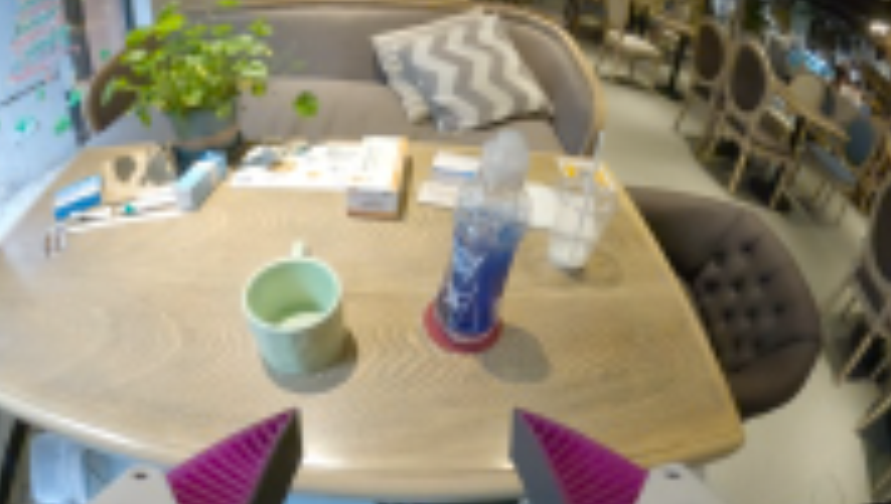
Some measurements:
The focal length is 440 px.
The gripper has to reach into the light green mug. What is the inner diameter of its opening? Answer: 9.3 centimetres.
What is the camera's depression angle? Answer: 41 degrees.
